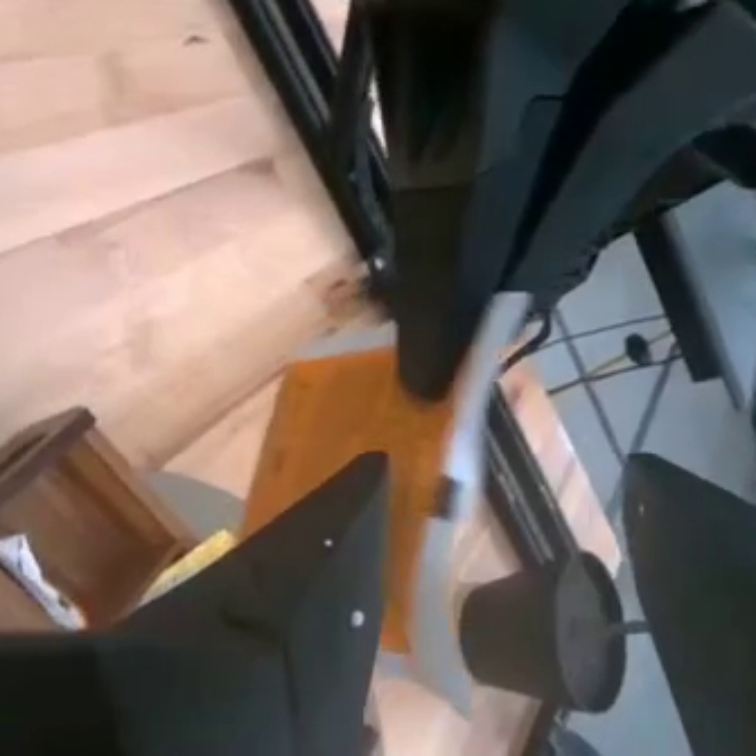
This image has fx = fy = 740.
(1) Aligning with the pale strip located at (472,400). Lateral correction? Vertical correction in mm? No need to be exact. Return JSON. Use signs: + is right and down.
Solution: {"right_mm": -6, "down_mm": -7}
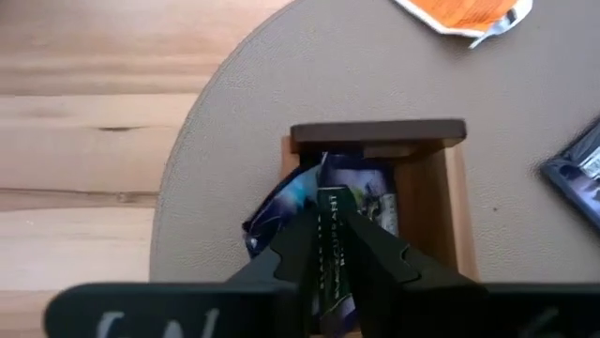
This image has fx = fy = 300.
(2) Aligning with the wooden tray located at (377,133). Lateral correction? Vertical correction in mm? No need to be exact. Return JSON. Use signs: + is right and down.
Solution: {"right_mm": 15, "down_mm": -32}
